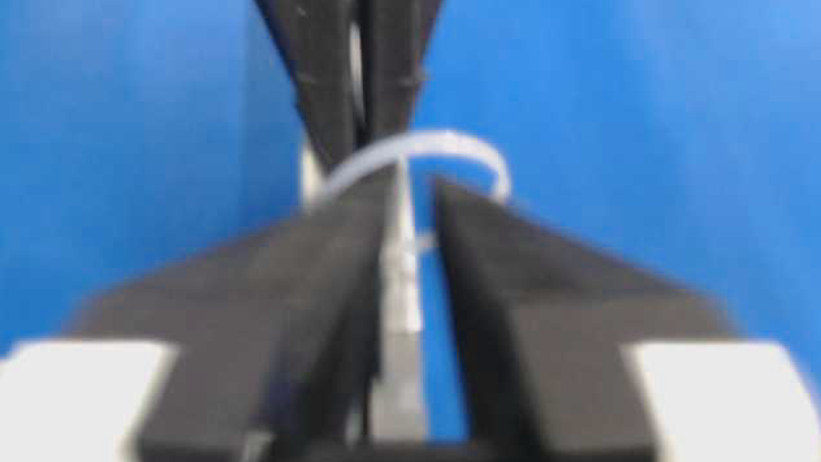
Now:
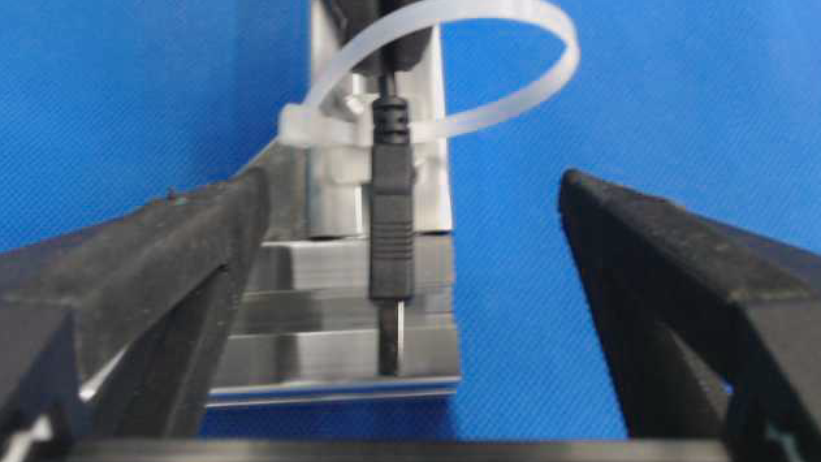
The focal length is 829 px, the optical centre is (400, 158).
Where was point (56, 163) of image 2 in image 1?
[90, 289]
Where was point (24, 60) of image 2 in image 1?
[62, 205]
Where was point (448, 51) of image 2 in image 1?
[414, 188]
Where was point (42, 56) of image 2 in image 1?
[77, 201]
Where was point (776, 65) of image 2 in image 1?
[682, 192]
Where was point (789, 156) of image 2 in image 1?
[696, 265]
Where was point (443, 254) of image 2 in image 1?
[413, 347]
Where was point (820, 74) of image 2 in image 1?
[718, 198]
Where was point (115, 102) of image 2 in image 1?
[139, 237]
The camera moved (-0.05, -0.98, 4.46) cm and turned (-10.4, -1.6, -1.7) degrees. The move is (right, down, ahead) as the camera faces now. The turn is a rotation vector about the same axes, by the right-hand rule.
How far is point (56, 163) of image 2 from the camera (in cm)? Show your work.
Match in image 1: (90, 289)
Lens distortion: small
Without the rotation = (90, 289) rotated by (10.4, 1.6, 1.7) degrees = (118, 128)
Shift in x = 118 - 56 = 62 px
Pixels from centre = 118 - 400 = -282 px
Depth = (focal length * move right - pixels from centre * move ahead) / shift = (829 * (-0.05) - (-282) * 4.46) / 62 = (-41.45 - (-1257.72)) / 62 = 1216.27 / 62 = 19.6 cm
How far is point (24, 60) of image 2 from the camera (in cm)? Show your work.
Match in image 1: (62, 205)
Lens distortion: small
Without the rotation = (62, 205) rotated by (10.4, 1.6, 1.7) degrees = (87, 45)
Shift in x = 87 - 24 = 63 px
Pixels from centre = 87 - 400 = -313 px
Depth = (focal length * move right - pixels from centre * move ahead) / shift = (829 * (-0.05) - (-313) * 4.46) / 63 = (-41.45 - (-1395.98)) / 63 = 1354.53 / 63 = 21.5 cm
